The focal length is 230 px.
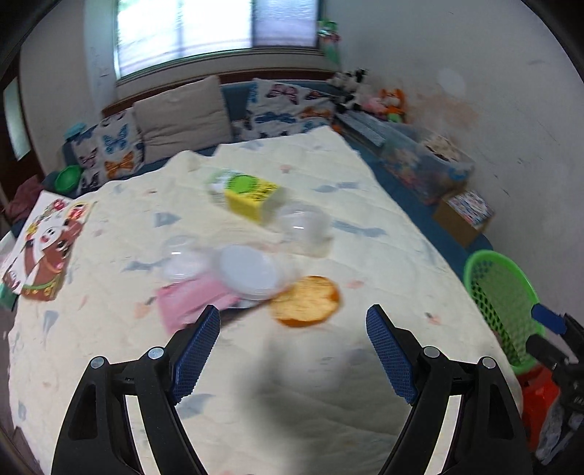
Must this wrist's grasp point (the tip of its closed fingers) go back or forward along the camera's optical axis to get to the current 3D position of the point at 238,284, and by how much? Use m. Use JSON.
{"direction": "forward", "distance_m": 0.078}

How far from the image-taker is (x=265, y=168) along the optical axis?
0.412 meters

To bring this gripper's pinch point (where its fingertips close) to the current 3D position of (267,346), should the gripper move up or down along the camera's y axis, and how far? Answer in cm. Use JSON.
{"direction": "down", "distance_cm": 5.9}

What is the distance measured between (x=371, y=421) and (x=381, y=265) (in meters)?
0.186

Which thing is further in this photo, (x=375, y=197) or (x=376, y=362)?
(x=375, y=197)

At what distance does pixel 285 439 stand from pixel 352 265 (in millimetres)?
207

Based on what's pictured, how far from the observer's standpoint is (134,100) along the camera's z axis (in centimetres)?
118.9

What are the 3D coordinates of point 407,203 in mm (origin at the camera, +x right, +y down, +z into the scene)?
(505, -196, 868)

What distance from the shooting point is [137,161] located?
1115mm

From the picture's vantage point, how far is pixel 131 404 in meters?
0.141

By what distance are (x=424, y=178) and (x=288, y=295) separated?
0.902m

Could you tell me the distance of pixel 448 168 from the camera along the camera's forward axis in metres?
0.708

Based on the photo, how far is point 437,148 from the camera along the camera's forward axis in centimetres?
77.2

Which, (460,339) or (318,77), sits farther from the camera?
(318,77)

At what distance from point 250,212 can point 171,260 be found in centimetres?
12.4

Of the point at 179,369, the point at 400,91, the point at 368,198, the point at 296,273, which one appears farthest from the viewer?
the point at 400,91

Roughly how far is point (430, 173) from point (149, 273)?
996 mm

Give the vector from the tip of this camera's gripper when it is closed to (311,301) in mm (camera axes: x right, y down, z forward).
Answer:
(20, 17, 87)

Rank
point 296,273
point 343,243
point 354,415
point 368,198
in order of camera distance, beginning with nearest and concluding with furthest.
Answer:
point 354,415 → point 296,273 → point 343,243 → point 368,198

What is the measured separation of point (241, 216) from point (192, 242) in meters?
0.081

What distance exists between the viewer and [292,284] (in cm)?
22.7

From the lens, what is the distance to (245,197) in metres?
0.288

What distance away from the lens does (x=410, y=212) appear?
82.7 cm

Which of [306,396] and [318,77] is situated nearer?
[306,396]

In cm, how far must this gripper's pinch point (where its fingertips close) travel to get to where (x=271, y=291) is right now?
8.9

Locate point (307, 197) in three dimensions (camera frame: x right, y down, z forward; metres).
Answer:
(0.027, -0.083, 0.357)

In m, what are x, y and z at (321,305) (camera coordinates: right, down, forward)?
(0.030, 0.056, 0.216)
